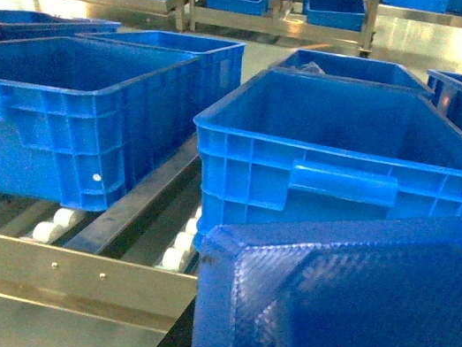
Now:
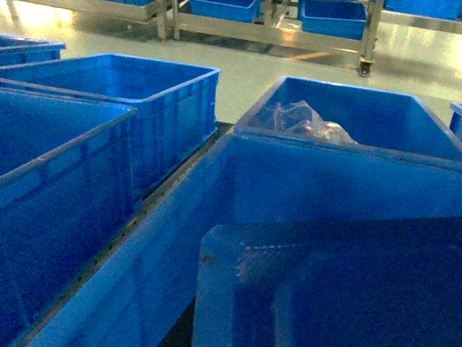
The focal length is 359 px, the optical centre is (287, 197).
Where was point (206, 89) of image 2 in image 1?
[236, 57]
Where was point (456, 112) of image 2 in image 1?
[431, 76]
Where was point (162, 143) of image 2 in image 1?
[209, 89]
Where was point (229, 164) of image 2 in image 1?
[266, 87]
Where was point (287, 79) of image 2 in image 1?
[299, 50]
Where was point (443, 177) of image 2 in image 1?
[407, 97]
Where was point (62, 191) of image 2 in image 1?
[167, 95]
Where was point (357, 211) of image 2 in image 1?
[351, 123]
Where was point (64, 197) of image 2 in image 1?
[167, 99]
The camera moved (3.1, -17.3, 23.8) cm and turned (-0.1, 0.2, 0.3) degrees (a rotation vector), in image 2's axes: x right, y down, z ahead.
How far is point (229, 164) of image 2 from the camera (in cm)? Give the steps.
Same point in image 1: (266, 87)
Lens distortion: small
Corrected for the turn = (266, 87) rotated by (0.1, -0.2, -0.3) degrees = (264, 86)
Disparity in y = 86 - 164 = -78 px
Pixels from centre = 86 - 197 = -111 px
Depth = (focal length × move down - pixels from centre × move ahead) / disparity = (359 × (-17.3) - (-111) × 23.8) / (-78) = (-6210.7 - (-2641.8)) / (-78) = -3568.9 / (-78) = 45.8 cm
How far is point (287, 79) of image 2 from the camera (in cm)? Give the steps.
Same point in image 1: (299, 50)
Lens distortion: small
Corrected for the turn = (299, 50) rotated by (0.1, -0.2, -0.3) degrees = (297, 49)
Disparity in y = 49 - 79 = -30 px
Pixels from centre = 49 - 197 = -148 px
Depth = (focal length × move down - pixels from centre × move ahead) / disparity = (359 × (-17.3) - (-148) × 23.8) / (-30) = (-6210.7 - (-3522.4)) / (-30) = -2688.3 / (-30) = 89.6 cm
